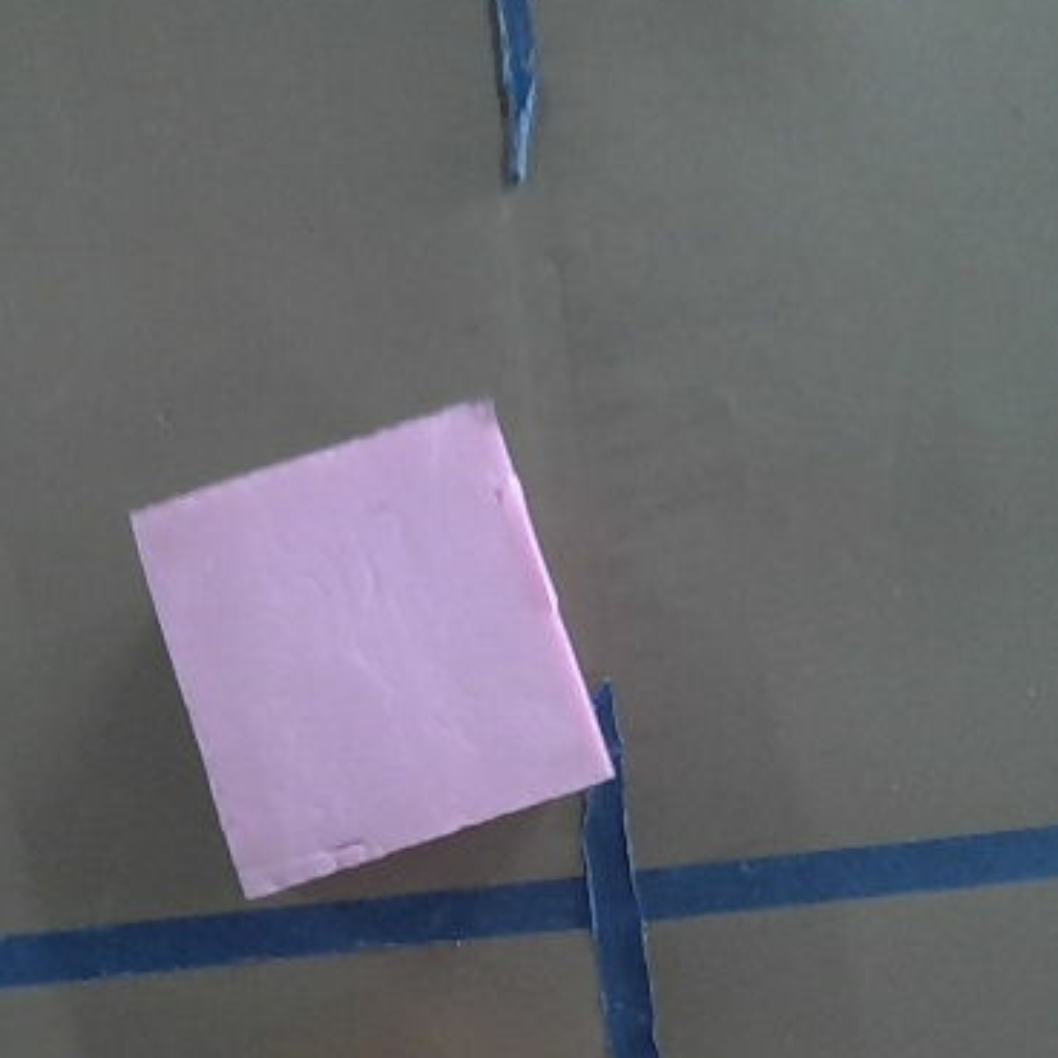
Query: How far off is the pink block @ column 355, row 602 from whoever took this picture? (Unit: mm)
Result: Approx. 205 mm.
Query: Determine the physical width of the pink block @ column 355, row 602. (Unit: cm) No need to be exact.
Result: Approx. 6 cm.
